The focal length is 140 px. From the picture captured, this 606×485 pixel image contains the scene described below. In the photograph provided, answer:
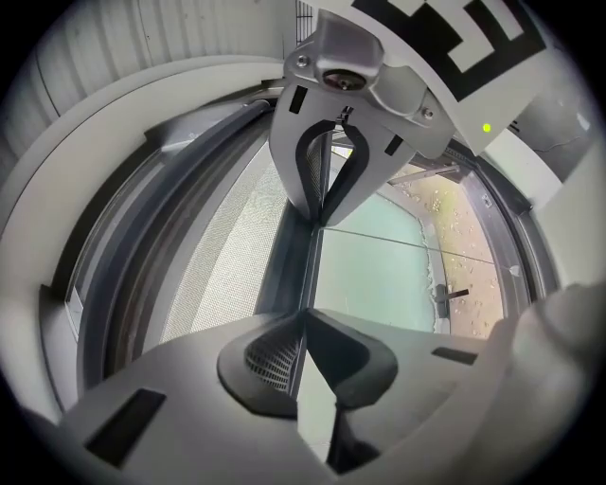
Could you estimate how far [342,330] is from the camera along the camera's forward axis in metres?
0.07

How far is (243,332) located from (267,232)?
0.821ft

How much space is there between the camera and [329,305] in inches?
10.93

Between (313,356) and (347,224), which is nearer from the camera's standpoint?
(313,356)

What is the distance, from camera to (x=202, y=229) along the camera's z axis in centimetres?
23.3

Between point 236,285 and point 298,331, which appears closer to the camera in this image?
point 298,331

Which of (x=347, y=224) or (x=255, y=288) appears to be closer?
(x=255, y=288)

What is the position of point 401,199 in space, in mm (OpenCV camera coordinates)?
(417, -175, 519)

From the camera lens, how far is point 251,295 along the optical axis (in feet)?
0.79

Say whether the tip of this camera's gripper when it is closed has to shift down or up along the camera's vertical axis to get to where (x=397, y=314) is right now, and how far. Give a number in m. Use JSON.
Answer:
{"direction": "down", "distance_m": 0.145}

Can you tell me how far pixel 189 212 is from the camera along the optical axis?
6.92 inches

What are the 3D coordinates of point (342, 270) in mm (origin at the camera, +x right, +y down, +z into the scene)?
(95, 69, 323)

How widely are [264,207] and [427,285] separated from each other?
59.1 cm

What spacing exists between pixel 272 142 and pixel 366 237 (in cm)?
37.6

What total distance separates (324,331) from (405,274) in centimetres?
44.6

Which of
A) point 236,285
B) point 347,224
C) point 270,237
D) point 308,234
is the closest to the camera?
point 308,234

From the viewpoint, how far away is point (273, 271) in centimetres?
11.9

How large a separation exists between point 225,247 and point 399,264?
47.6 centimetres

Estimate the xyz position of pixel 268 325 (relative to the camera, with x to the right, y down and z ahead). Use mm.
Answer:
(-19, 49, 74)

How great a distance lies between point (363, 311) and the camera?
0.30 m

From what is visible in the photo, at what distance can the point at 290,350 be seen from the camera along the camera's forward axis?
8.4 centimetres

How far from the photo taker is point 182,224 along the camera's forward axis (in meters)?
0.17

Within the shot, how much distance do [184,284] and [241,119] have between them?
0.37 meters

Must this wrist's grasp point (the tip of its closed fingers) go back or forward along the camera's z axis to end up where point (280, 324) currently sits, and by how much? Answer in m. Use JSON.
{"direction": "back", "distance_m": 0.031}

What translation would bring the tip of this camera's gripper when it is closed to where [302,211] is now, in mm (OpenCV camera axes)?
(-7, -82, 28)

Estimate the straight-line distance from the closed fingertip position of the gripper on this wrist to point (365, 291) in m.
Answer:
0.27

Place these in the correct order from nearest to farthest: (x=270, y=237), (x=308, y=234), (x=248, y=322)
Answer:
(x=248, y=322), (x=308, y=234), (x=270, y=237)
